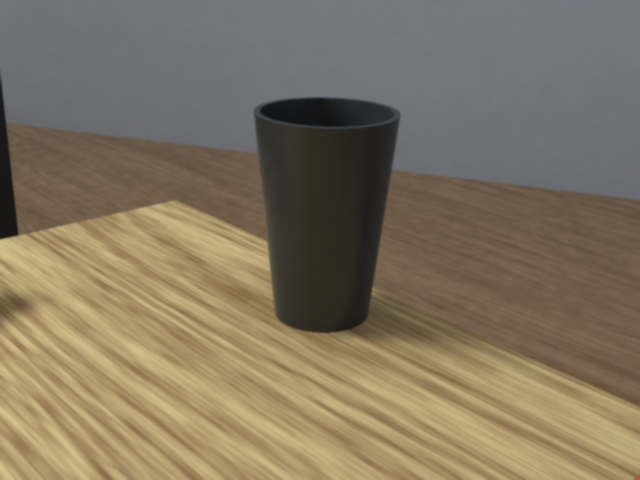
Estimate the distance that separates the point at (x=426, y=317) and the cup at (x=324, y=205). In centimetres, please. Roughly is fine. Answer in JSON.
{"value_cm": 10}
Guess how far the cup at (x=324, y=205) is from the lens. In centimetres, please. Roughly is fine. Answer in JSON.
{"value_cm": 39}
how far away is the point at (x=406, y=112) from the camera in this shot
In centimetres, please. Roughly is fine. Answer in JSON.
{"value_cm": 387}
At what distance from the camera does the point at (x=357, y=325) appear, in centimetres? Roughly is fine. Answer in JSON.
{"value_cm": 43}
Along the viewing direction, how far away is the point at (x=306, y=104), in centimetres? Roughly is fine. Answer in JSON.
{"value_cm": 44}
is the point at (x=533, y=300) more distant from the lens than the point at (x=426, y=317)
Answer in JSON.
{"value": true}
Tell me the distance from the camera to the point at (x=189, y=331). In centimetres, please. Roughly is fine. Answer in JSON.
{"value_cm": 42}
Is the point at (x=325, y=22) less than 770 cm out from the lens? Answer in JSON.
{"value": true}
